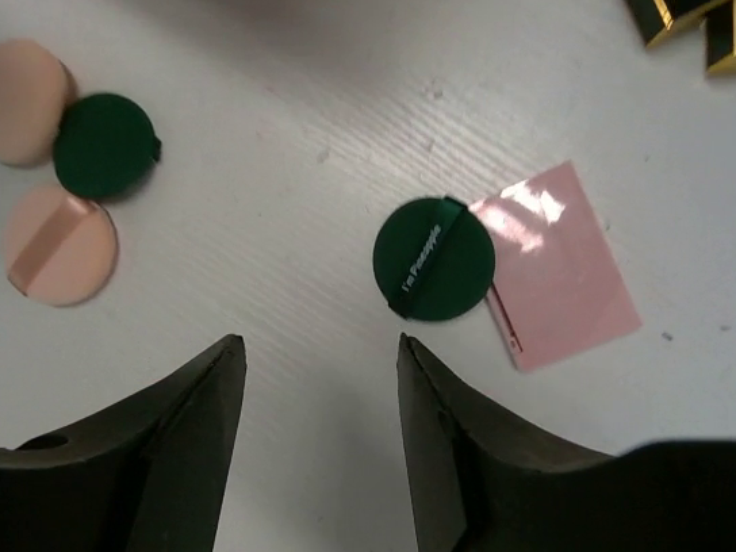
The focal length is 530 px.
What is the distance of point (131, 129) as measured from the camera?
0.243m

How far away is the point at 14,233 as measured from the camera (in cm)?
25.1

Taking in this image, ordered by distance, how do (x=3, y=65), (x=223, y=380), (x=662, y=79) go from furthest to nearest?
(x=3, y=65)
(x=662, y=79)
(x=223, y=380)

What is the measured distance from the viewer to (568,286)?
224 mm

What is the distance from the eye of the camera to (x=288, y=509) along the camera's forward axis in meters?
0.246

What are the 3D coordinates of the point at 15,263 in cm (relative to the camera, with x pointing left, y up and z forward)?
(17.3, 0.6, 25.0)

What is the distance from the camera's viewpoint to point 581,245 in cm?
22.3

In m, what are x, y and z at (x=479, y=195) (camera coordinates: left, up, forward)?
(-0.048, 0.035, 0.232)

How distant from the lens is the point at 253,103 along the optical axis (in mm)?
242

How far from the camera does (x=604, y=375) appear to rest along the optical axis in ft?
0.747

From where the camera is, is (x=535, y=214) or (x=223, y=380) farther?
(x=535, y=214)

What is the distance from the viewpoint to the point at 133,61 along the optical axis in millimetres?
248

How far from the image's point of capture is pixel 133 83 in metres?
0.248

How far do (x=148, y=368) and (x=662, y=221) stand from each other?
0.786 ft

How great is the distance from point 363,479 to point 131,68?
0.222 metres

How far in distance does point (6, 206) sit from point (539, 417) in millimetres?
276

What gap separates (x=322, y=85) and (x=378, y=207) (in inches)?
2.36

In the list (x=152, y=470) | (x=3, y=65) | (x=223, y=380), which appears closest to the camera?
(x=152, y=470)

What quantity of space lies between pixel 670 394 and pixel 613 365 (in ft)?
0.084

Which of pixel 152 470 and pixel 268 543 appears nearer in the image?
pixel 152 470

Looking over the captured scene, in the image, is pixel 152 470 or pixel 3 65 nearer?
pixel 152 470

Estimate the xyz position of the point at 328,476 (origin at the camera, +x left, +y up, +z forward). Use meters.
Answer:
(0.019, -0.093, 0.243)

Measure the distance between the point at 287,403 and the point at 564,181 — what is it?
156mm
